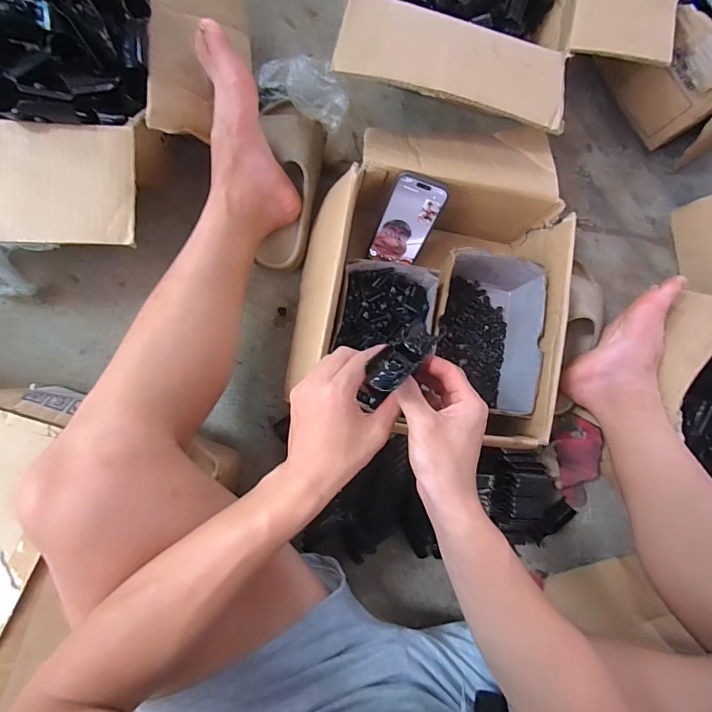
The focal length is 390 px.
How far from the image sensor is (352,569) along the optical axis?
1.832 feet

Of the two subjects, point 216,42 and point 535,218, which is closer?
point 216,42

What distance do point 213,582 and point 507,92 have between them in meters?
0.62

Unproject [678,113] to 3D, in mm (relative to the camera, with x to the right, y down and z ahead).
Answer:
(528, -397, 613)

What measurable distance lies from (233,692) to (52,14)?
0.71 meters

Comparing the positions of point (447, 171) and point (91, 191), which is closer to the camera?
point (91, 191)

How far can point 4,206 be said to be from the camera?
0.42 meters

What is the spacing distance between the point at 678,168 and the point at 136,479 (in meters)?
0.96

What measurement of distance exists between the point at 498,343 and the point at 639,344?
0.608 ft

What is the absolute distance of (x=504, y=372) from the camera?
0.59m

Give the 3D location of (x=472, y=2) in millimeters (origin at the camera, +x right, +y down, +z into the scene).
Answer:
(178, -536, 572)

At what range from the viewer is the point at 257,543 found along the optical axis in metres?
0.31

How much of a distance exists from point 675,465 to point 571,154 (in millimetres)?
528

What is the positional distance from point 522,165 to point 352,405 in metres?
0.43

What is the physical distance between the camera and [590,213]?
2.163 feet

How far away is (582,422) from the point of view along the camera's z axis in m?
0.61

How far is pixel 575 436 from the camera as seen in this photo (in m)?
0.59

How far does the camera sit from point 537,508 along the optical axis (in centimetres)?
59.7

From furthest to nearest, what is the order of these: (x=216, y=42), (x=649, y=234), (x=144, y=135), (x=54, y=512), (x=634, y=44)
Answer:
(x=649, y=234) → (x=634, y=44) → (x=144, y=135) → (x=216, y=42) → (x=54, y=512)

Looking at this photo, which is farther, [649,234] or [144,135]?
[649,234]

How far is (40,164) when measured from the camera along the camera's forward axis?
0.43 metres

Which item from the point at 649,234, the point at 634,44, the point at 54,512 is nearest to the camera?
the point at 54,512

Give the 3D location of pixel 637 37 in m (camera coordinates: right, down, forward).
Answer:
(0.391, -0.442, 0.518)
